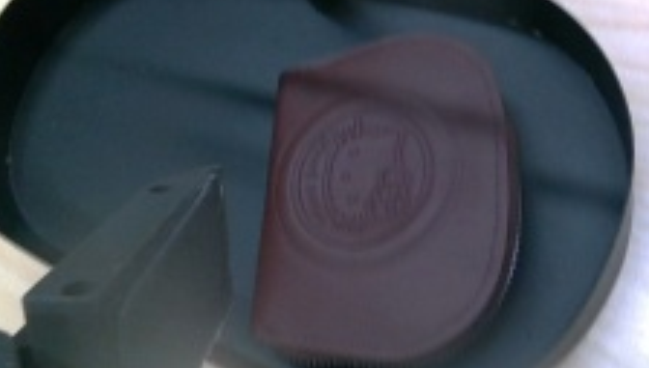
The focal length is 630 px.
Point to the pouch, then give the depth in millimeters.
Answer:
[392, 198], 192 millimeters

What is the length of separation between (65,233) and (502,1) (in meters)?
0.21

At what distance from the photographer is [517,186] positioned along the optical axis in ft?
0.61

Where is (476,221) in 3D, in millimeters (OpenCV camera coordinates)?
(44, 11, 177)

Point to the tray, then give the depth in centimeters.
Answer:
(15, 76), 32.8 centimeters

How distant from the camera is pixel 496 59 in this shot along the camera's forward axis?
221 mm

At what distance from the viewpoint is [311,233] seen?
0.656ft

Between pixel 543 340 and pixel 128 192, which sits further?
pixel 128 192

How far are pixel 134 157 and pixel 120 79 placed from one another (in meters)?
0.04

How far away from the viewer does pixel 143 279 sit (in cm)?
7.5

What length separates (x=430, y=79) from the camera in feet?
0.66

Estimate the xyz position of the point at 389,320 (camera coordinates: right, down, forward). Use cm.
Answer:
(1.9, 3.9, 18.1)

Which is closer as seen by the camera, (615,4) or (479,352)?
(479,352)

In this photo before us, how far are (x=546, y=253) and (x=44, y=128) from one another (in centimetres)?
24.3

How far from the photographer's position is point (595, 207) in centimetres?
18.9

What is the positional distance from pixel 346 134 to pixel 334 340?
0.07 m

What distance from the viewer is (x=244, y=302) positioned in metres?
0.23

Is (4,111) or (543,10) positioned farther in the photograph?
(4,111)

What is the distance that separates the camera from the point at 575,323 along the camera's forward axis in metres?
0.17
